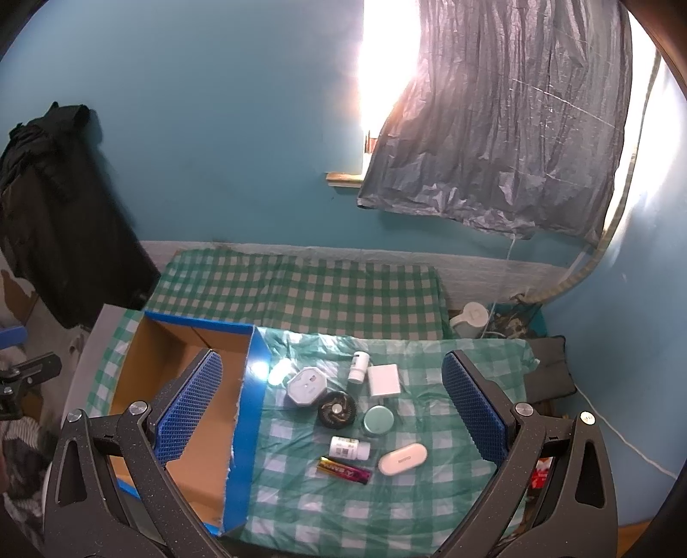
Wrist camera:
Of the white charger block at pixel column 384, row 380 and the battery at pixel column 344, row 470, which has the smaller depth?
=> The battery.
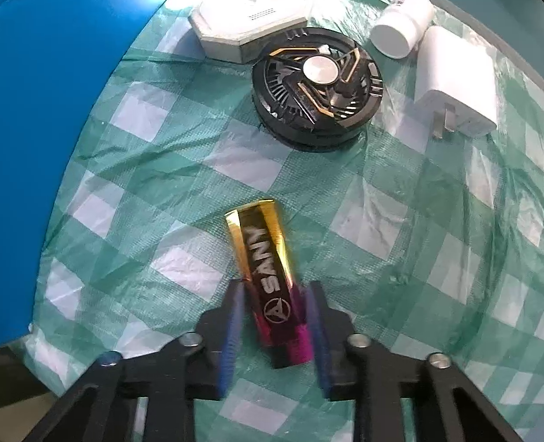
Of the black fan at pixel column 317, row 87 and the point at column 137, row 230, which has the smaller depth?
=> The black fan at pixel column 317, row 87.
